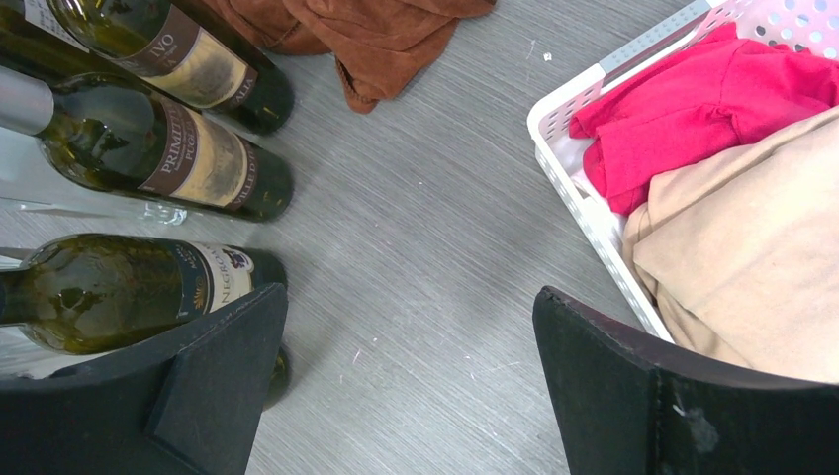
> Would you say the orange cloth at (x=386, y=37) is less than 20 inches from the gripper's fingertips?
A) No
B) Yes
B) Yes
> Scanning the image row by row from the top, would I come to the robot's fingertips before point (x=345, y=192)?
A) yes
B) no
B) no
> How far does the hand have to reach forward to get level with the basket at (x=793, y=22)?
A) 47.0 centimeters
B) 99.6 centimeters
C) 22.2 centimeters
C) 22.2 centimeters
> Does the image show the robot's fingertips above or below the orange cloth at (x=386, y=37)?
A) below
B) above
A) below
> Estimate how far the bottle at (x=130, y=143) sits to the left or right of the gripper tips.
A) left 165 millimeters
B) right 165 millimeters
A) left 165 millimeters
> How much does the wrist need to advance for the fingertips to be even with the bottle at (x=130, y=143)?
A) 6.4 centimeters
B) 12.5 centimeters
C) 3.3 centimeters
B) 12.5 centimeters
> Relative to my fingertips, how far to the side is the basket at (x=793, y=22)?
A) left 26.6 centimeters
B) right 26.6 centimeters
B) right 26.6 centimeters
